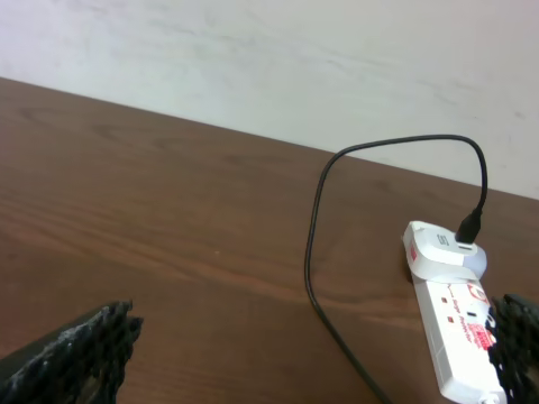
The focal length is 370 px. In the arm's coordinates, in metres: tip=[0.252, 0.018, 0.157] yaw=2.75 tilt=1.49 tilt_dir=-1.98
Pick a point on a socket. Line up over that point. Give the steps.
Socket: at (459, 336)
Spot straight below the gripper: below the image
Offset right in the image ≈ 0.153 m
Offset up in the image ≈ 0.139 m
Image right, in the arm's axes = (cos(yaw), sin(yaw)) = (cos(2.75), sin(2.75)) = (-0.924, 0.382)
Image up, in the arm's axes = (-sin(yaw), cos(yaw)) = (-0.382, -0.924)
Move = offset right × image right + offset up × image up = 0.153 × (-0.924, 0.382) + 0.139 × (-0.382, -0.924) = (-0.194, -0.070) m
Goal = tip + move = (0.252, 0.018) + (-0.194, -0.070) = (0.058, -0.052) m
Distance to move = √((-0.194)² + (-0.070)²) = 0.206 m
Lined up before the move (within 0.02 m)? 0.206 ≥ 0.02, so no
